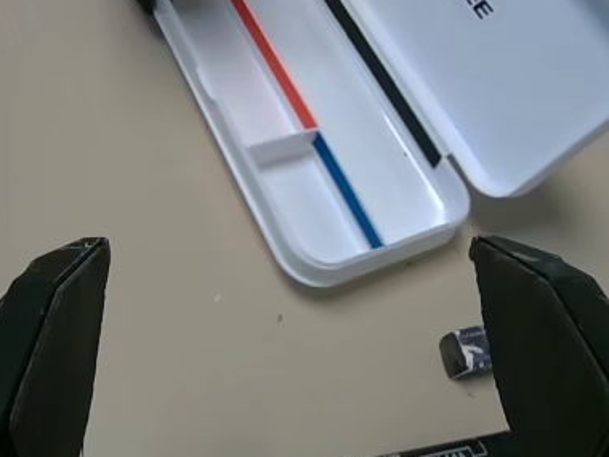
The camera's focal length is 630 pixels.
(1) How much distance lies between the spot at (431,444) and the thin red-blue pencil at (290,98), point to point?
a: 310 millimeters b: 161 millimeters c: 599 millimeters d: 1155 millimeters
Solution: b: 161 millimeters
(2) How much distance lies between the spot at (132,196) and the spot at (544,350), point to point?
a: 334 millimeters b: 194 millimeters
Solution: b: 194 millimeters
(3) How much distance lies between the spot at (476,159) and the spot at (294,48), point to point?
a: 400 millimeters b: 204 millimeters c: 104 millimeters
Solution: c: 104 millimeters
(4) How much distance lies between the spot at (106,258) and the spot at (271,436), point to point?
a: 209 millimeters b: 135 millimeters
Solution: b: 135 millimeters
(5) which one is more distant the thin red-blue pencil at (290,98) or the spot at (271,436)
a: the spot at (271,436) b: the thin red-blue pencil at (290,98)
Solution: b: the thin red-blue pencil at (290,98)
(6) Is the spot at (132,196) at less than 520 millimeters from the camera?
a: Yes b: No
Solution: a: Yes
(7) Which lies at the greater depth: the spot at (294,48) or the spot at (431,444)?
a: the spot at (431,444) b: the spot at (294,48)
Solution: b: the spot at (294,48)
